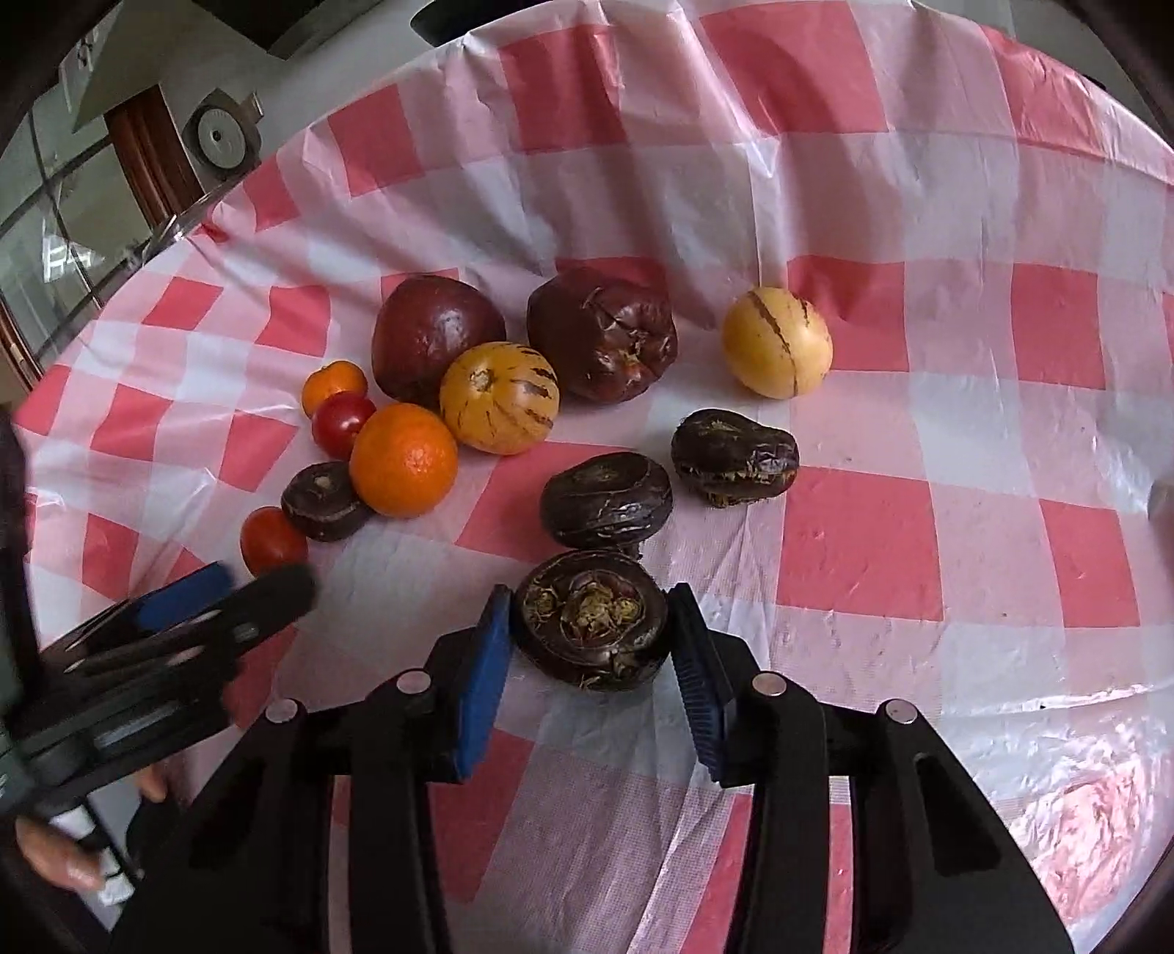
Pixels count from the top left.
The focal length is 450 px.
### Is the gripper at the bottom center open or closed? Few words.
Partly open, around a dark item

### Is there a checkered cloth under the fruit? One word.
Yes

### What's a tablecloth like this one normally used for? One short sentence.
It's used to cover and protect a table.

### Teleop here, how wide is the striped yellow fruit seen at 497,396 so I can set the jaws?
4.5 centimetres

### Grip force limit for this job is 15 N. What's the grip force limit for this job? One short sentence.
The grip force limit is 15 N.

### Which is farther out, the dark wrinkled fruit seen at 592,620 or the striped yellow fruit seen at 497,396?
the striped yellow fruit

